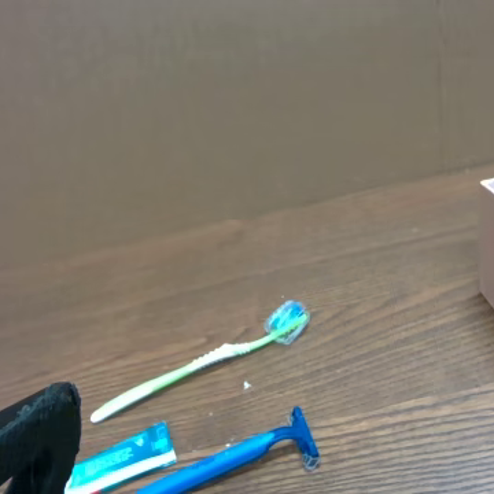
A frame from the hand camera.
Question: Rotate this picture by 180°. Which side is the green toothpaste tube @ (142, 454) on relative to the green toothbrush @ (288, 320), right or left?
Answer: right

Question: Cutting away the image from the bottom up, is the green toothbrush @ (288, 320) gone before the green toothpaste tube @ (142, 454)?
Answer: no

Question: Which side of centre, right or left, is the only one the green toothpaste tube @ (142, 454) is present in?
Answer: left

